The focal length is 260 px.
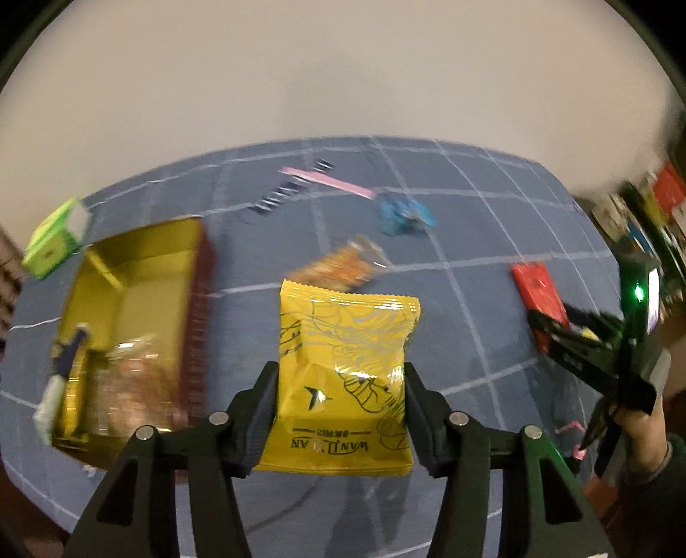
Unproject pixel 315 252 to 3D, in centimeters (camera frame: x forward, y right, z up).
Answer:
(26.4, -2.3, 4.4)

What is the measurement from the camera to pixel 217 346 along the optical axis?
209 millimetres

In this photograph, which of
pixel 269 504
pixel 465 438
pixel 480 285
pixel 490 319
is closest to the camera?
pixel 465 438

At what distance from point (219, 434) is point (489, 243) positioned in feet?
1.088

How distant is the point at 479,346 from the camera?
0.711 feet

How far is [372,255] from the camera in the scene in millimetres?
262

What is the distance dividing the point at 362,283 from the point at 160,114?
17.10 inches

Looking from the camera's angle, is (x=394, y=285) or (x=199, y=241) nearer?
(x=199, y=241)

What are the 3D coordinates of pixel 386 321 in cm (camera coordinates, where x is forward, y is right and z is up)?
(11.8, 2.2, -1.1)

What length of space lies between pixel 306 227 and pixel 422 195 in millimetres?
164

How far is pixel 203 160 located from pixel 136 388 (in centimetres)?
37.8

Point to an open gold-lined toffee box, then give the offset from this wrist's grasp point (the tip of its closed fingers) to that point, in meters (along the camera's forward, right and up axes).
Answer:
(136, 274), offset (0.111, -0.236, 0.061)

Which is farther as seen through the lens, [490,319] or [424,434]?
[490,319]

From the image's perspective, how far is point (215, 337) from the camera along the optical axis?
0.213 metres

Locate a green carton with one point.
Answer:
(53, 238)

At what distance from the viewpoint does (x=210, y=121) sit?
0.330 m

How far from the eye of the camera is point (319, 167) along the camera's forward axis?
34.4cm

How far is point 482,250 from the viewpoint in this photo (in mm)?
279

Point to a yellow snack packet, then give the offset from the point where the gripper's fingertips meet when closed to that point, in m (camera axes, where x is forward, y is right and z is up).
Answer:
(344, 370), offset (-0.029, 0.003, 0.006)

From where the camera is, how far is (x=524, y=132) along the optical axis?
0.395 m
